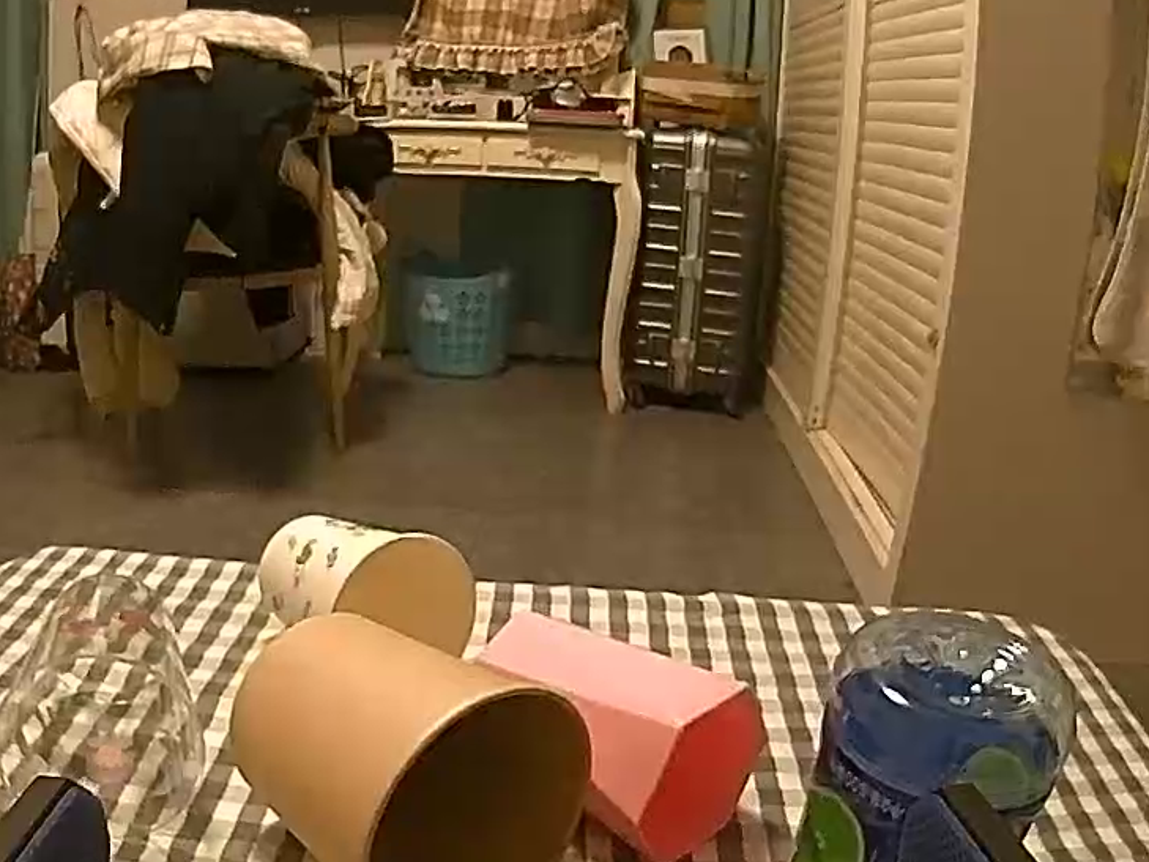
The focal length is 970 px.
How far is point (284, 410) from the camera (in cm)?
237.4
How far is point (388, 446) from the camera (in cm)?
218.0
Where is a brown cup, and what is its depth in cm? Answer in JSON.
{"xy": [401, 725], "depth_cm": 25.5}
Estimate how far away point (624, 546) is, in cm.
176.4
